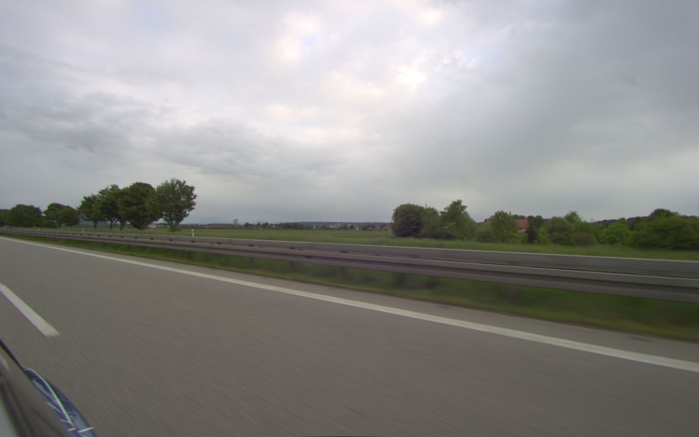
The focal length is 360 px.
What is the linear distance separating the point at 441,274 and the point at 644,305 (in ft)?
10.2

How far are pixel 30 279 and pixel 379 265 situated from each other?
930 cm

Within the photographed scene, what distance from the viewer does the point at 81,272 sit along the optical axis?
36.1ft

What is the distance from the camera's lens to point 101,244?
21008 millimetres

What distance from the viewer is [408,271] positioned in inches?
292

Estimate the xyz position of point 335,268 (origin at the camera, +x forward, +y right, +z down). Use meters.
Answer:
(9.60, -0.22, 1.30)

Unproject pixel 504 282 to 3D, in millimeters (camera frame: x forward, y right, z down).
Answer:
(6192, 2730, 1086)

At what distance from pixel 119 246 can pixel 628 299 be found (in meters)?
21.8

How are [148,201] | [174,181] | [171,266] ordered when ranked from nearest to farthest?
[171,266] < [174,181] < [148,201]

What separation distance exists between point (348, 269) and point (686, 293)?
6.65 meters

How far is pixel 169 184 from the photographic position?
210 feet

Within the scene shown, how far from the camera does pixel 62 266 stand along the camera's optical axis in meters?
12.9

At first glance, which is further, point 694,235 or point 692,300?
point 694,235

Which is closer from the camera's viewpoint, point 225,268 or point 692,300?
point 692,300

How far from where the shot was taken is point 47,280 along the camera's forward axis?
9.59 meters

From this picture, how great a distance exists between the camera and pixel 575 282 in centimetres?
551

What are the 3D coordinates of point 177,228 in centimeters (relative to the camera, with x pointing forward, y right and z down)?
(6481, -2978, 201)

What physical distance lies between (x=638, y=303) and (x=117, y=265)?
576 inches

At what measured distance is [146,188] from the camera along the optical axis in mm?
76124

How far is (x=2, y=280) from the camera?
379 inches

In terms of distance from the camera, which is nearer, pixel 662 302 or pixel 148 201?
pixel 662 302

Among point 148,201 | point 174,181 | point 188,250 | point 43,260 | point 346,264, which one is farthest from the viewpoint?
point 148,201

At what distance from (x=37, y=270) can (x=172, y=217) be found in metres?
60.1
